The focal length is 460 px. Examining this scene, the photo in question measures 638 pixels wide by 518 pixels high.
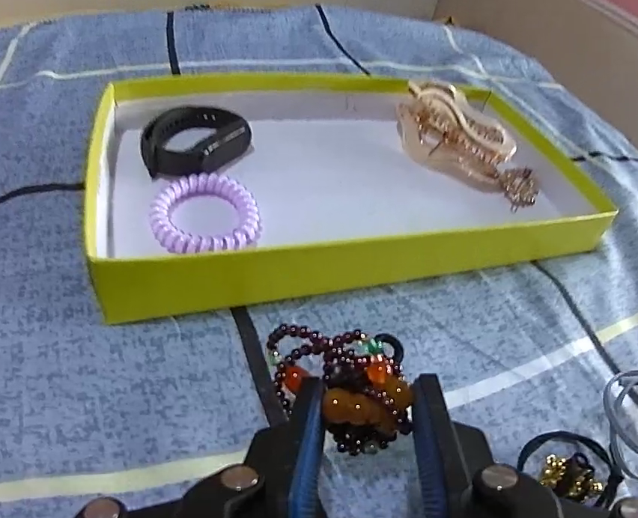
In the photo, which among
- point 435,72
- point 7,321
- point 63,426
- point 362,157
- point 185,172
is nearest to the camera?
point 63,426

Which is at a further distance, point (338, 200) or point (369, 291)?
point (338, 200)

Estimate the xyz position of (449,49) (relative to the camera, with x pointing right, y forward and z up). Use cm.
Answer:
(14.7, 48.1, 24.5)

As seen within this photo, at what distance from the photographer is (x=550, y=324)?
0.665ft

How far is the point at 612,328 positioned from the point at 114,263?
9.38 inches

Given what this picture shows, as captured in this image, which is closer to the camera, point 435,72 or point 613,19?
point 435,72

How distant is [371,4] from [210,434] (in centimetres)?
146.7

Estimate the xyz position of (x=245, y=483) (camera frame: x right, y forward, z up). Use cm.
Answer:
(-1.4, 7.7, -4.1)

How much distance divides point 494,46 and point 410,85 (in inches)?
12.93

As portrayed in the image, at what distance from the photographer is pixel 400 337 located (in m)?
0.183

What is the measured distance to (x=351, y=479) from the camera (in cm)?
13.8

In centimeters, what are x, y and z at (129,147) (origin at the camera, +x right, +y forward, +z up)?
(-11.0, 24.4, 6.4)

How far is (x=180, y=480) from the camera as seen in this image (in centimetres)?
12.8

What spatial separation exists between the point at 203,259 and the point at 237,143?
10.5 cm

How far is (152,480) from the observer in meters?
0.126

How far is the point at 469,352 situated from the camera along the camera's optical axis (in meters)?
0.184

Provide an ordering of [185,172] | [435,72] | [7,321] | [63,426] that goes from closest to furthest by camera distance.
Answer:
[63,426] < [7,321] < [185,172] < [435,72]

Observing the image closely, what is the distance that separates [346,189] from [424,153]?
0.208 ft

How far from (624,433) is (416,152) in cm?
20.1

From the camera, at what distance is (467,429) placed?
9.1 centimetres

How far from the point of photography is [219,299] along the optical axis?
172mm

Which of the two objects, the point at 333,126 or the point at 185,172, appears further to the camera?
the point at 333,126

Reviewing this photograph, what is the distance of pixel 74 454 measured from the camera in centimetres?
12.6
